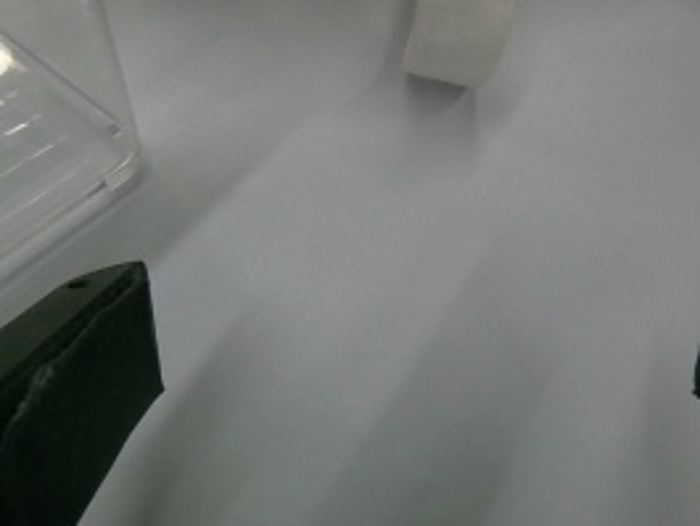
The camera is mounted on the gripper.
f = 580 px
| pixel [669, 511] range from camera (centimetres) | 12.3 |
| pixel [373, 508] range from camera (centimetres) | 11.5 |
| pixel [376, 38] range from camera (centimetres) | 18.4 |
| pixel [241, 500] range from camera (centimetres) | 11.3 |
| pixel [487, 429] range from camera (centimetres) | 12.6 |
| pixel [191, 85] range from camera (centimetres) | 16.3 |
